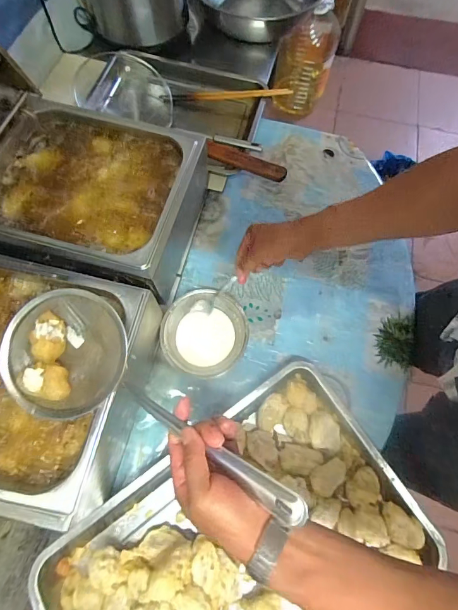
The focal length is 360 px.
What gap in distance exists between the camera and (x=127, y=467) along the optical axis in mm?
632

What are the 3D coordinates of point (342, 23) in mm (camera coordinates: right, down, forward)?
(621, -1530, 1687)

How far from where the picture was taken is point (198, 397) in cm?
67.0

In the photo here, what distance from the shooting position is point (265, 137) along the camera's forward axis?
2.651ft

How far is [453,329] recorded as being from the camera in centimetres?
51.9

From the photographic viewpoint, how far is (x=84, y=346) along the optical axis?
0.49 metres

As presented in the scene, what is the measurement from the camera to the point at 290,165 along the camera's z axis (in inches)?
31.18

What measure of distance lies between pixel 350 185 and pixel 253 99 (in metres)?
0.31

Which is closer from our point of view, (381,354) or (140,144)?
(140,144)

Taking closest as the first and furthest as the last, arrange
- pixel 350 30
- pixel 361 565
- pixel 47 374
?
pixel 361 565, pixel 47 374, pixel 350 30

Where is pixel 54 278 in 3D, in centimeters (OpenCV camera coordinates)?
(-24.0, -4.3, 50.9)

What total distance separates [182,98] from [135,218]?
420 mm

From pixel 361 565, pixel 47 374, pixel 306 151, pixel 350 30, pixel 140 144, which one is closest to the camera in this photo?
pixel 361 565

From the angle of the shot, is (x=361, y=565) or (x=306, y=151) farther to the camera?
(x=306, y=151)

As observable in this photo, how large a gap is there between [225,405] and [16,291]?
380 millimetres

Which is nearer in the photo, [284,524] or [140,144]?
[284,524]

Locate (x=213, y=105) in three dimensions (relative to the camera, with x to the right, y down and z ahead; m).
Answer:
(-0.037, -0.492, 0.811)

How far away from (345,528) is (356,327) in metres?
0.31

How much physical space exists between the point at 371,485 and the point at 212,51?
1.09 metres

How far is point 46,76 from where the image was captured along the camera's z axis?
0.84 metres

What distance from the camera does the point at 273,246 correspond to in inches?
19.81

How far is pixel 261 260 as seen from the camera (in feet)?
1.71

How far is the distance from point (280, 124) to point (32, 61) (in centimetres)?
62.6
